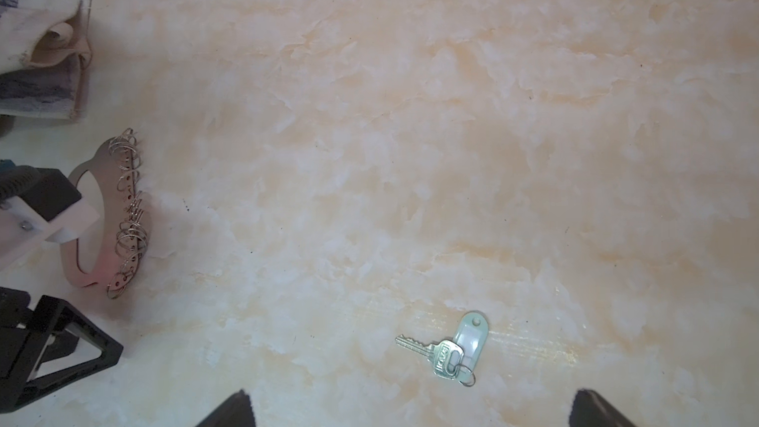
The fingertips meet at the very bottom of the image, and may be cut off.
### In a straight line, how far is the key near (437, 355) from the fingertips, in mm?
Estimated at 168 mm.

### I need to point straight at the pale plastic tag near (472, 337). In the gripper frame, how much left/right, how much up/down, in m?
Move 0.047 m right and 0.100 m down.

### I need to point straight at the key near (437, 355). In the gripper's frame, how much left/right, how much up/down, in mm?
Go 20 mm right and 111 mm down.

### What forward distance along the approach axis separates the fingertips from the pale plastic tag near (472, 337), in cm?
Approximately 13.0 cm.

